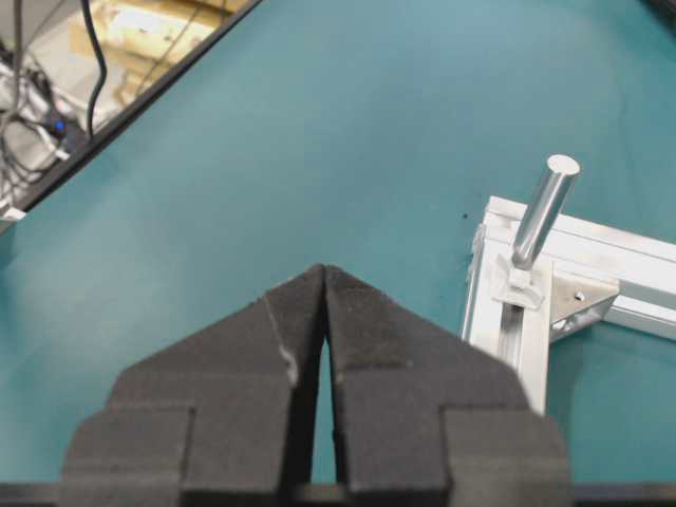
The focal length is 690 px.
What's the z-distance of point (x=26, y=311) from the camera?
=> About 0.272 meters from the camera.
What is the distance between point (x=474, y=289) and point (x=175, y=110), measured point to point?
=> roughly 0.189 meters
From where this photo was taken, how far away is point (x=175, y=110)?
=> That's 0.367 meters.
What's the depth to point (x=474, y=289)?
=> Around 0.285 meters.
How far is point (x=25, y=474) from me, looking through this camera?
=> Close to 0.230 meters.
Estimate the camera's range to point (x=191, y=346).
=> 0.091 meters.
